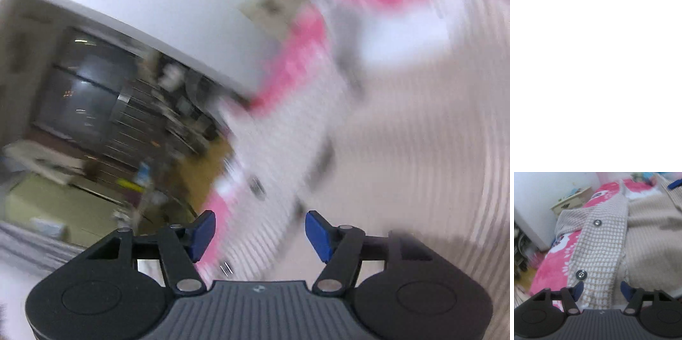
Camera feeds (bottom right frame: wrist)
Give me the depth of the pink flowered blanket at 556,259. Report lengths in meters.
approximately 0.330 meters
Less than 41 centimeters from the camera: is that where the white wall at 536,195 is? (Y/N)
N
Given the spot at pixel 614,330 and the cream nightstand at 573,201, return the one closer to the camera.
the spot at pixel 614,330
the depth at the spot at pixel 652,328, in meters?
approximately 0.036 meters
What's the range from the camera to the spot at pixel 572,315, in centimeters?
approximately 5.4 centimeters
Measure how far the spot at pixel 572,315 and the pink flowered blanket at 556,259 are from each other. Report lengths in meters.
approximately 0.309 meters
